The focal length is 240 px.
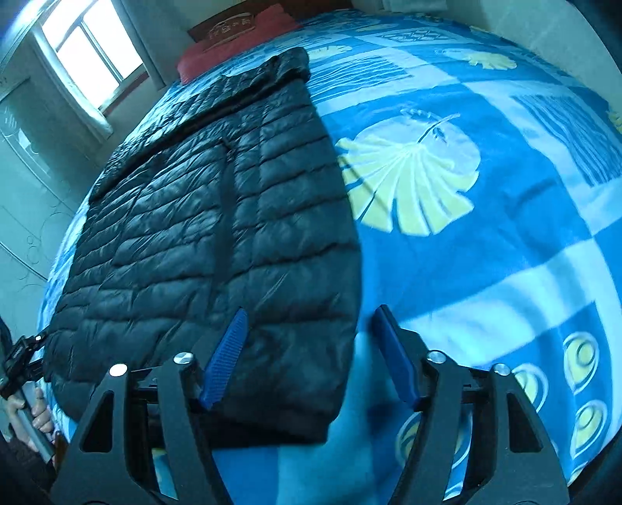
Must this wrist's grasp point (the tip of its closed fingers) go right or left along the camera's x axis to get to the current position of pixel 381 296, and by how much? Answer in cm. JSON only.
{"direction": "right", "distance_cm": 3.6}

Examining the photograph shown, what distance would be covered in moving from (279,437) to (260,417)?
0.015 meters

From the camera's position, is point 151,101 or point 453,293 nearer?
point 453,293

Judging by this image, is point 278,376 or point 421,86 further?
point 421,86

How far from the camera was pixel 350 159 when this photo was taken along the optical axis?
0.187m

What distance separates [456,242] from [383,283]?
0.052 metres

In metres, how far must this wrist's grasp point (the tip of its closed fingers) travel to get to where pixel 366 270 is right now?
0.039

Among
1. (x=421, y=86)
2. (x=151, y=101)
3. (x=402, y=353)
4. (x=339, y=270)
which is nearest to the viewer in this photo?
(x=402, y=353)

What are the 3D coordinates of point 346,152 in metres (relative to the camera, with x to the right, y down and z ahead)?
(0.030, -0.086, 0.193)

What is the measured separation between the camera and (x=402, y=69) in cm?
25.5

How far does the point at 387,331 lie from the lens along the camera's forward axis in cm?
9.5

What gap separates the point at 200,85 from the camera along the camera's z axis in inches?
28.74

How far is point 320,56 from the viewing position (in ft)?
1.299

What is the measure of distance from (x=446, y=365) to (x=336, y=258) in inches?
3.27

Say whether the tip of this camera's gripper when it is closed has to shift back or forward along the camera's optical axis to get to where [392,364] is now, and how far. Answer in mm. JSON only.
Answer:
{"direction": "back", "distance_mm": 44}

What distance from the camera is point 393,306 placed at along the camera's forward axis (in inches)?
4.63

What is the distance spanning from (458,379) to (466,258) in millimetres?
80

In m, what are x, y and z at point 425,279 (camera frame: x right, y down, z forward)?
(0.061, 0.015, 0.118)

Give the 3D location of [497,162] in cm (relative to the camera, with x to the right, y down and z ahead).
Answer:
(14.3, -6.9, 13.4)

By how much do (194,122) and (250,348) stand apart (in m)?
0.335

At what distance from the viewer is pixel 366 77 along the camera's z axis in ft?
0.874

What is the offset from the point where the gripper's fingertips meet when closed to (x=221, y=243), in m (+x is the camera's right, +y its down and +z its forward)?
(-0.067, -0.042, 0.035)

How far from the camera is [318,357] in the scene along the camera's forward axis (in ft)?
0.357

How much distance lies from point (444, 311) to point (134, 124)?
251.4cm

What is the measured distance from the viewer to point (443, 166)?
0.153 meters

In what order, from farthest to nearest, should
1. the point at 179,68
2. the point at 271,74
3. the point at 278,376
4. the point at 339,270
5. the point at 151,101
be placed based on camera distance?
1. the point at 151,101
2. the point at 179,68
3. the point at 271,74
4. the point at 339,270
5. the point at 278,376
